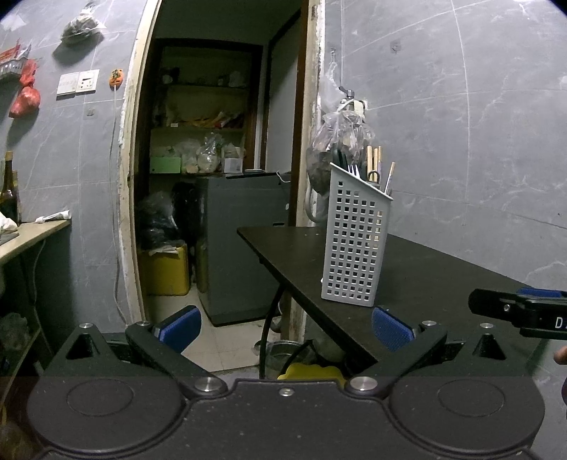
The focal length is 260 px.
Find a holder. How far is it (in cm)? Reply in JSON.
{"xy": [356, 241], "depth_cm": 31.5}
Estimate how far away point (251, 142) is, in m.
2.121
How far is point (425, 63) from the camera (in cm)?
59.4
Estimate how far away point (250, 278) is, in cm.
151.4
